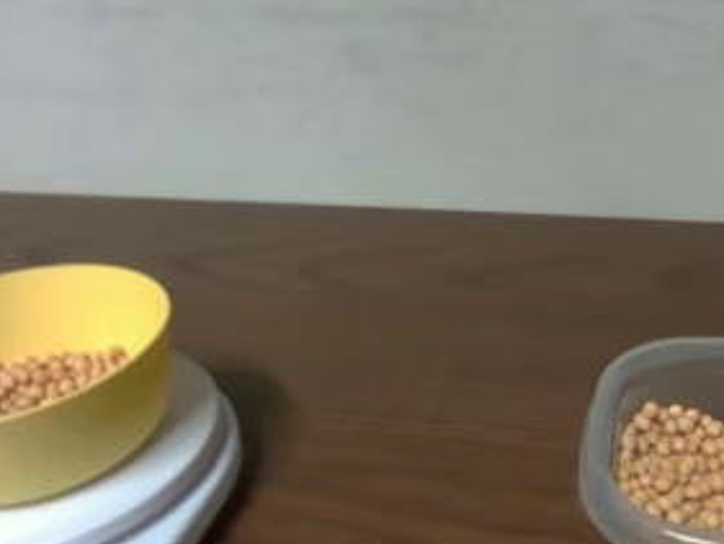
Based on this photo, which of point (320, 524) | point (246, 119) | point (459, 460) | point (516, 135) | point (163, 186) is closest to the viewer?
point (320, 524)

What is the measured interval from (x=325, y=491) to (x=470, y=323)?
155 millimetres

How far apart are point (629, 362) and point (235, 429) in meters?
0.180

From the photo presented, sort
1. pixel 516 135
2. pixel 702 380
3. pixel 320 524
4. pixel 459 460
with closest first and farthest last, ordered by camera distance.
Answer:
1. pixel 702 380
2. pixel 320 524
3. pixel 459 460
4. pixel 516 135

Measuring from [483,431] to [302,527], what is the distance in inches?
3.79

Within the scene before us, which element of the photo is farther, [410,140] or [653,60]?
[410,140]

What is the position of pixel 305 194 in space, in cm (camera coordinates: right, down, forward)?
(-3.9, -5.8, 67.0)

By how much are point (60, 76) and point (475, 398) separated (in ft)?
1.444

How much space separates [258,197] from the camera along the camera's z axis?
0.685 metres

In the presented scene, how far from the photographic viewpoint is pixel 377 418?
1.367 ft

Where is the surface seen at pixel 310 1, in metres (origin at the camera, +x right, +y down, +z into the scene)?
(-0.031, -0.184, 0.606)

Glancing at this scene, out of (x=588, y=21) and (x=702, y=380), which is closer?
(x=702, y=380)

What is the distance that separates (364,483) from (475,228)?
27.9cm

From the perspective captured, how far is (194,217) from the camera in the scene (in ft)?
2.216

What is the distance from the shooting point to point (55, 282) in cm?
39.6

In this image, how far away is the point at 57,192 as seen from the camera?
0.742 meters

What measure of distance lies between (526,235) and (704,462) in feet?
1.066

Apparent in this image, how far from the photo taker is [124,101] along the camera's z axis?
2.255 ft

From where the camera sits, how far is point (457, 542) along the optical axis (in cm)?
33.2

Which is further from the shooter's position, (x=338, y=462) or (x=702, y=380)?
(x=338, y=462)

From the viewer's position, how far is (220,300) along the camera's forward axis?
0.548m

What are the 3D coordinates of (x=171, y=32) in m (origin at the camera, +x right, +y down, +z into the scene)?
(-0.130, -0.169, 0.651)

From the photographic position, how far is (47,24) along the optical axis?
2.233 ft
